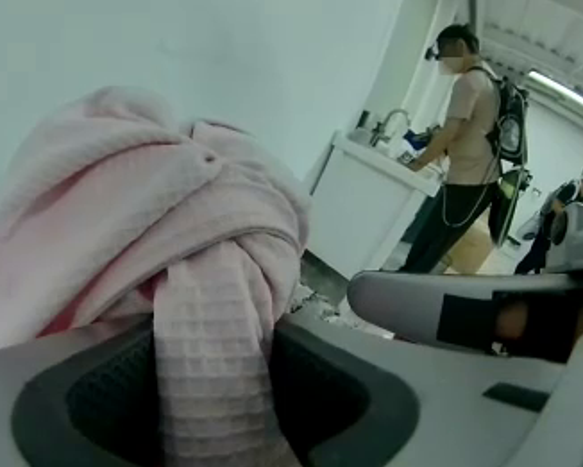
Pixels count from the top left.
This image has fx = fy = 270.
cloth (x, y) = column 219, row 408
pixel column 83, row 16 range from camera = 9.9 in
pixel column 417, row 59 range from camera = 88.1 in
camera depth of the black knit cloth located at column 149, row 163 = not in frame
